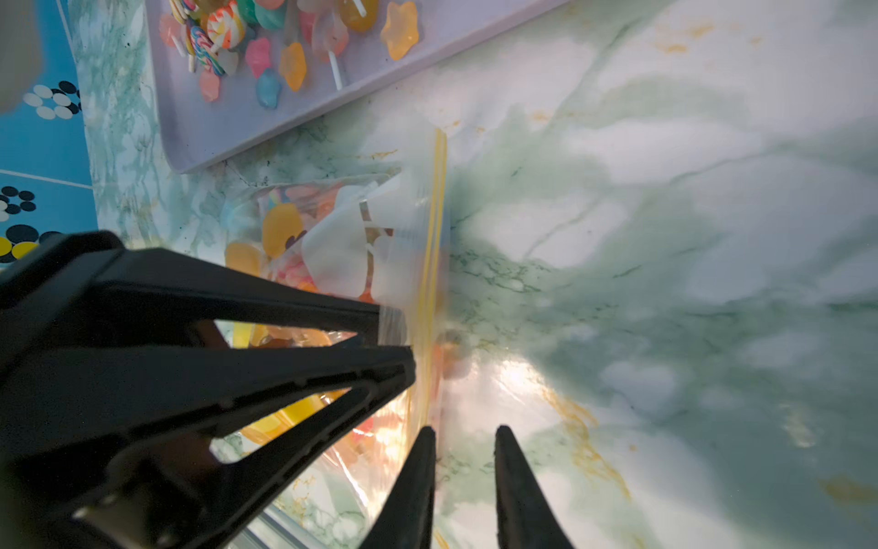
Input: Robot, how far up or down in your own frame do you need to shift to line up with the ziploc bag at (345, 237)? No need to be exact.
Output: 4 cm up.
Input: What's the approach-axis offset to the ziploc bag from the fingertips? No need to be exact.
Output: 6 cm.
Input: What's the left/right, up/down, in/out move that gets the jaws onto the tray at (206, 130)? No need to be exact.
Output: 20 cm to the left; 7 cm up; 20 cm forward.
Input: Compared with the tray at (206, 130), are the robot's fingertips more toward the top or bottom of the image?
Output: Bottom.
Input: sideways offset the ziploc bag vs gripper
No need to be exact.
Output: 5 cm to the left.
